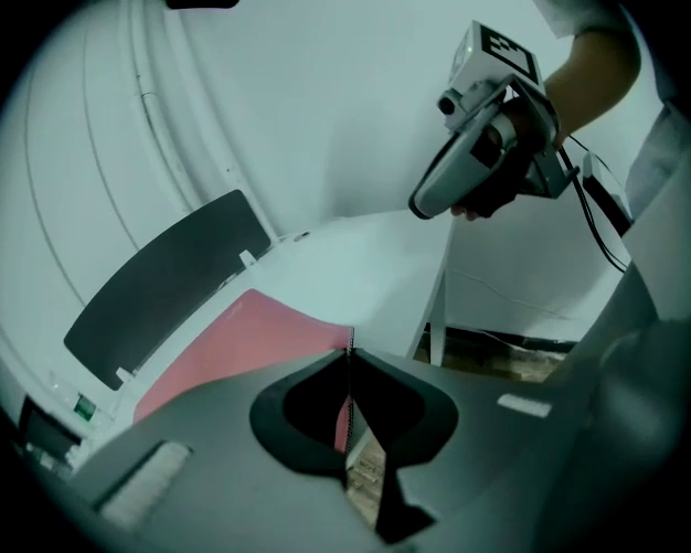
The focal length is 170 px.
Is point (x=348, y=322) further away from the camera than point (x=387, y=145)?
No
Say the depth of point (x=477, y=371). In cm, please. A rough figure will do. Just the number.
62
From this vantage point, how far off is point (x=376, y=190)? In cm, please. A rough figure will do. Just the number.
51
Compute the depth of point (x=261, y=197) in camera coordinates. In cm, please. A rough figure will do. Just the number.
67
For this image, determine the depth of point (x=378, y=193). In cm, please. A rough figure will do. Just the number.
51
